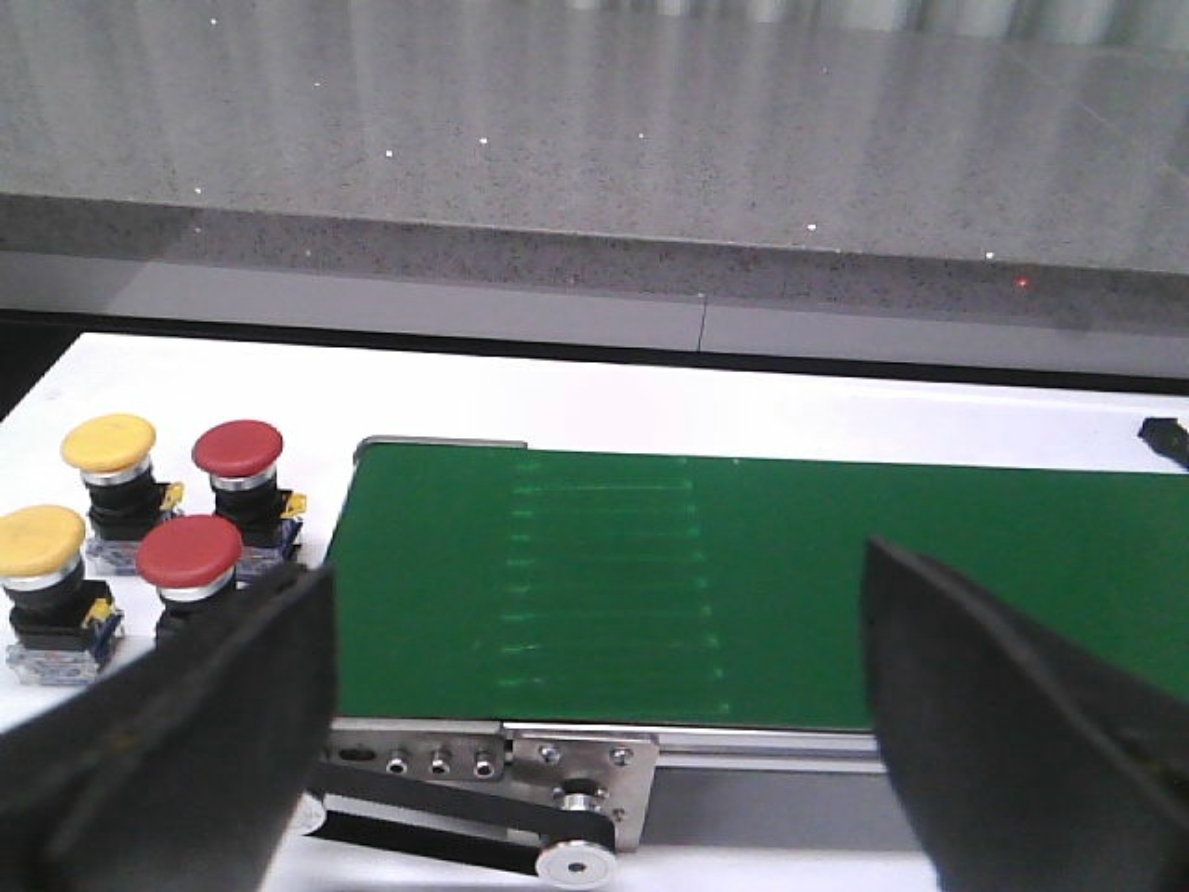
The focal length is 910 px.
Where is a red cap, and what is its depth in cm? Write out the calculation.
Location: (236, 446)
Edges: (194, 448), (281, 448)
Size in pixels = 281 − 194 = 87 px
Real size ≈ 3.8 cm
Distance = focal length × real size ÷ size in pixels = 910 × 3.8 ÷ 87 = 39.7 cm
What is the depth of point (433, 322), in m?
0.621
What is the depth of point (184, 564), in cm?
35.4
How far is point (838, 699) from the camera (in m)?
0.325
